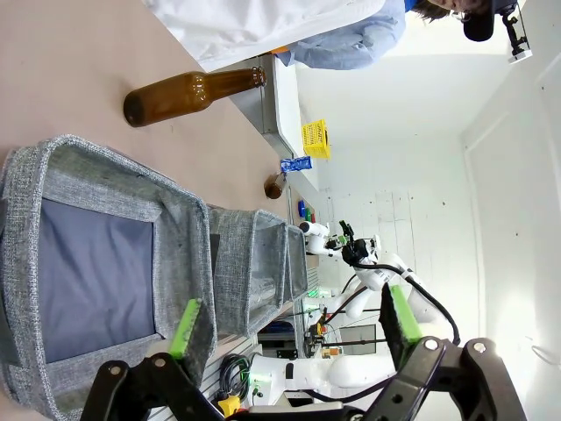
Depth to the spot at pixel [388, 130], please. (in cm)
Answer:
Somewhere near 322.2 centimeters.
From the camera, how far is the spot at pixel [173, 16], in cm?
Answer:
It's 47.7 centimeters away.
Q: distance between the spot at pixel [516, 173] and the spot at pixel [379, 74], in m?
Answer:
Best guess: 1.432 meters.
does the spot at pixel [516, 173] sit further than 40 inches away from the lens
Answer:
Yes.
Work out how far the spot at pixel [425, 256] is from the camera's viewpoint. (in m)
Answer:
Estimated at 3.391 meters.
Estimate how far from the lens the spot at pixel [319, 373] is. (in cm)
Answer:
The camera is 94.7 centimeters from the spot at pixel [319, 373].
